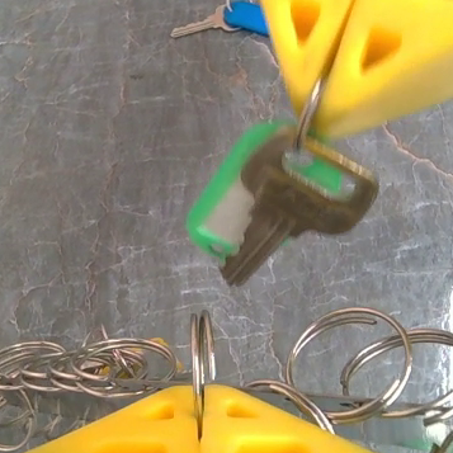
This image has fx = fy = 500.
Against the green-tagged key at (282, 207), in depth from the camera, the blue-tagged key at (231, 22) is farther.
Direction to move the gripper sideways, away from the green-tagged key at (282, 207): left.
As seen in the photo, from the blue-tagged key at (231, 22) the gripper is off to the left.
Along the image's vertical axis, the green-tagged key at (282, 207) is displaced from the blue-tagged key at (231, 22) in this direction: down.
